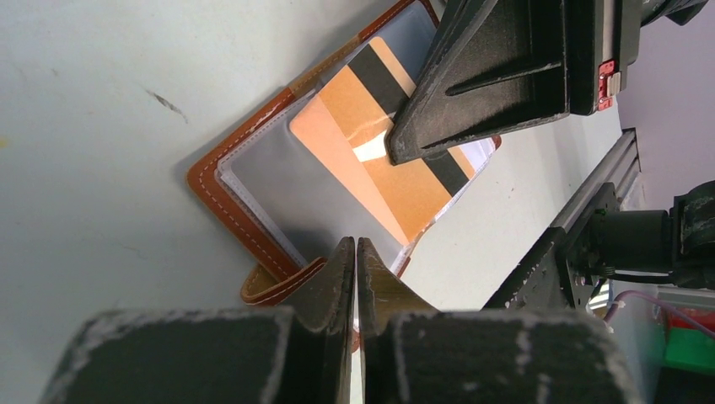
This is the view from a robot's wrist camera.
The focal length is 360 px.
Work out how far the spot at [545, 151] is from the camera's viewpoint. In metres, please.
0.334 m
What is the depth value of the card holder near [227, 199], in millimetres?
124 mm
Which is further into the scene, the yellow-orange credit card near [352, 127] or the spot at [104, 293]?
The yellow-orange credit card near [352, 127]
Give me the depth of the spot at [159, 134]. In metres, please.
0.116 m
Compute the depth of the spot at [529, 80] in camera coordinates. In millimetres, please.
166 mm
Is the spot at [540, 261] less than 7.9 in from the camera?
No
